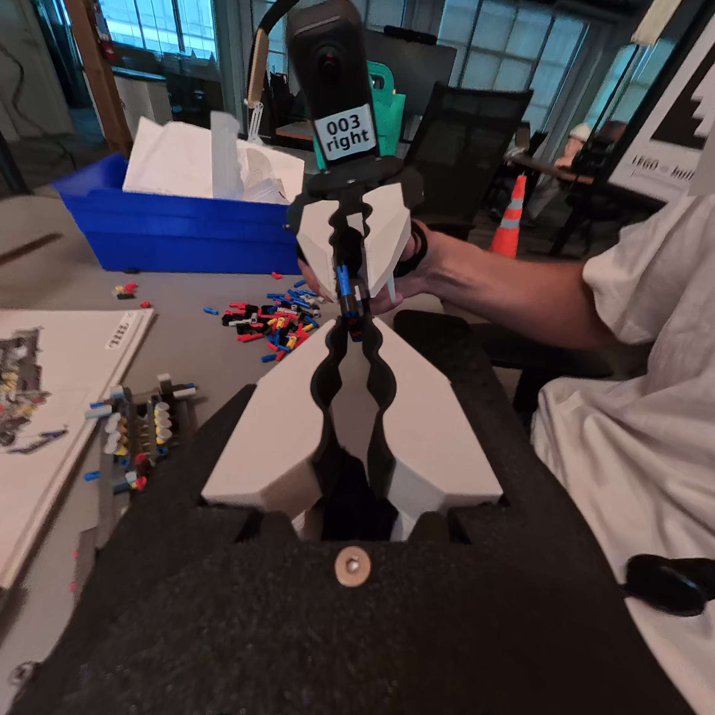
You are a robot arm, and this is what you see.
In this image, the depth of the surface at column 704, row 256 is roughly 22 cm.
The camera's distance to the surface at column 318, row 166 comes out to 116 cm.
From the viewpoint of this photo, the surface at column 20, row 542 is 17 cm away.
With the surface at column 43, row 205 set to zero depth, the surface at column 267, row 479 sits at -46 cm.
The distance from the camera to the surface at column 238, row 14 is 492 cm.
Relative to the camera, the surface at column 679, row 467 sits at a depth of 20 cm.
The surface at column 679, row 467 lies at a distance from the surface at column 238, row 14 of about 772 cm.
